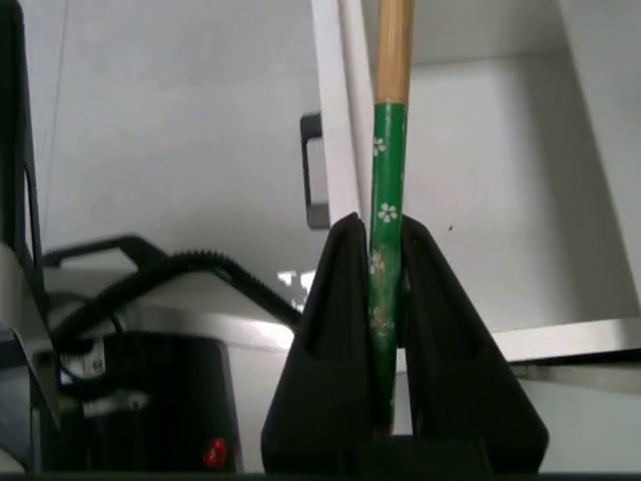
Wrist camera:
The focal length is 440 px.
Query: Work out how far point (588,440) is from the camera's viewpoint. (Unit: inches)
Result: About 11.2 inches.
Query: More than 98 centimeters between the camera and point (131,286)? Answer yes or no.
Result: no
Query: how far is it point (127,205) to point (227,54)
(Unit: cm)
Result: 37.5 centimeters
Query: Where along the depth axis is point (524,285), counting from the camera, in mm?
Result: Somewhere near 398 millimeters.
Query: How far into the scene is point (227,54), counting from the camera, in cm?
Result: The depth is 92.5 centimeters.
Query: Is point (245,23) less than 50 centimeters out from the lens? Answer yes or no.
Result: no
